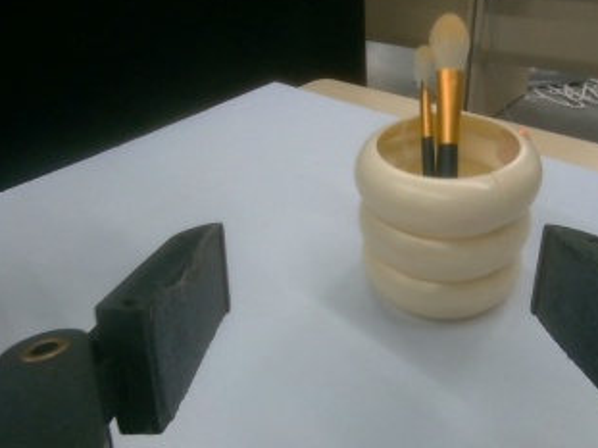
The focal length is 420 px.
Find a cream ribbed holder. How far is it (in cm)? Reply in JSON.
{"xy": [443, 225], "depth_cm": 21.0}
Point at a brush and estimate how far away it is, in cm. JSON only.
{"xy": [448, 33], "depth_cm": 24.9}
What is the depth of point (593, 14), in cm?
132.3
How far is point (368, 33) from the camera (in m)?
1.837
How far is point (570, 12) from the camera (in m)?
1.356
